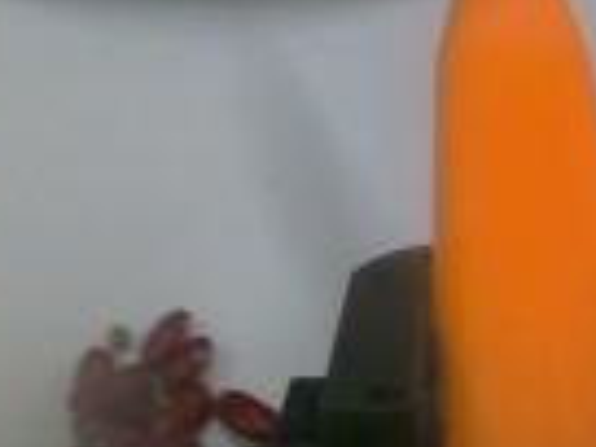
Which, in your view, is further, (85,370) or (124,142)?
(124,142)

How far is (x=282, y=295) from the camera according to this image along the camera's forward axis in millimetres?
212

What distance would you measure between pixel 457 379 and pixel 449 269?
13mm

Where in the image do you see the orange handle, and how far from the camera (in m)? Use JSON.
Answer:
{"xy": [549, 405], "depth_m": 0.080}

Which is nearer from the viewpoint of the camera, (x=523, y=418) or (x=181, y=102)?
(x=523, y=418)

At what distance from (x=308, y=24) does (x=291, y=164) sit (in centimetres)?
6.2

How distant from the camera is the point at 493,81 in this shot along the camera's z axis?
4.12 inches

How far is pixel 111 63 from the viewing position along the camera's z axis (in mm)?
278

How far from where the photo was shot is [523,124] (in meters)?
0.099

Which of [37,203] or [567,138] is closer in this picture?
[567,138]

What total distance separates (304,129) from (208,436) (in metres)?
0.095

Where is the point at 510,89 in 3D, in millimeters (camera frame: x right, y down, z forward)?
(23, -15, 103)

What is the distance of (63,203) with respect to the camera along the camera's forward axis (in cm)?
23.7

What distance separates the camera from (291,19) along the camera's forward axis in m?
0.289

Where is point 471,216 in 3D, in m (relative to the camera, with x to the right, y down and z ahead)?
(0.017, -0.001, 0.094)

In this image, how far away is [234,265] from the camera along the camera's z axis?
0.219 metres

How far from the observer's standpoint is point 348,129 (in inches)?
9.90
